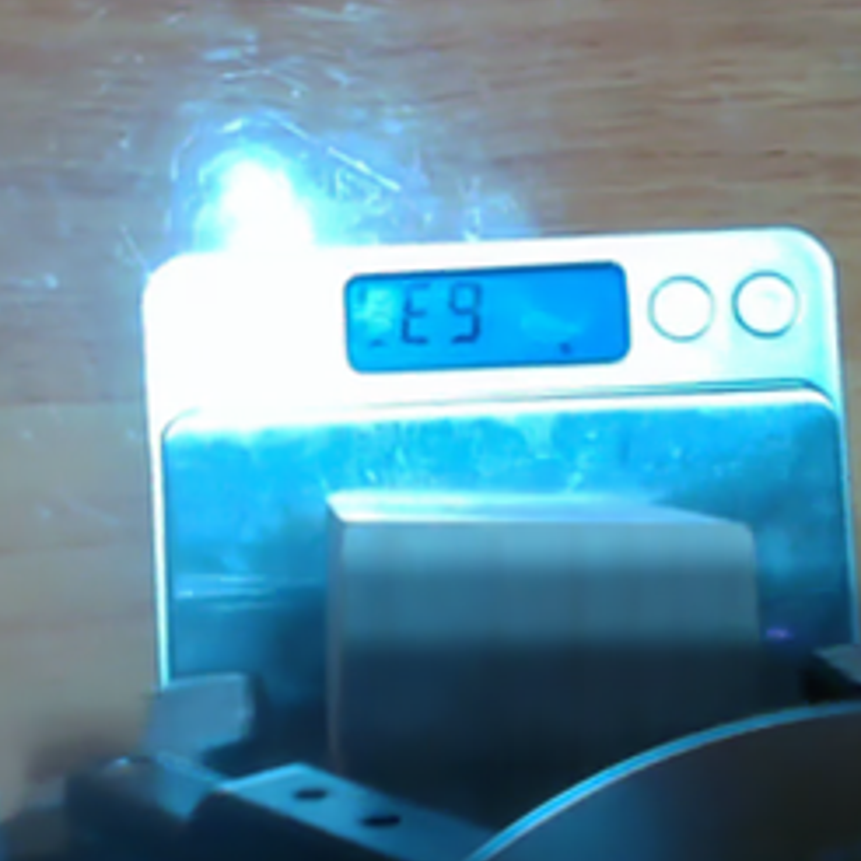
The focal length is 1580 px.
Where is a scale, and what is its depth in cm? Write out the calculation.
Pixel: (505, 442)
Edge pixels: (160, 535), (849, 506)
Span in pixels = √((849 − 160)² + (535 − 506)²) = 690 px
Real span ≈ 10.3 cm
Depth = focal length × real span ÷ span in pixels = 1580 × 10.3 ÷ 690 = 23.6 cm
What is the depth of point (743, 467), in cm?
23.8
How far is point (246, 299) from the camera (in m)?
0.246
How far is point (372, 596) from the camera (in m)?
0.176
